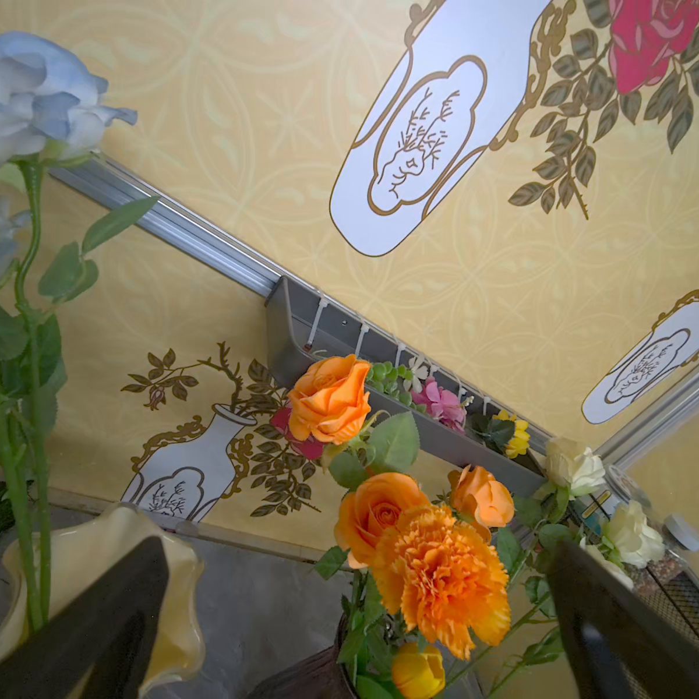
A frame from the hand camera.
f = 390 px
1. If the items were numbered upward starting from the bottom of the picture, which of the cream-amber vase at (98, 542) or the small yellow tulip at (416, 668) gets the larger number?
the cream-amber vase
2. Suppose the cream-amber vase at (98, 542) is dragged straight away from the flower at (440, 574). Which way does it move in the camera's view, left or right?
left
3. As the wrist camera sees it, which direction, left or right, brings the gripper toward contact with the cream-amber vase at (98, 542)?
left
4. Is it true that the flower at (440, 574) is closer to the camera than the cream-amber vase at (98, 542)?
yes
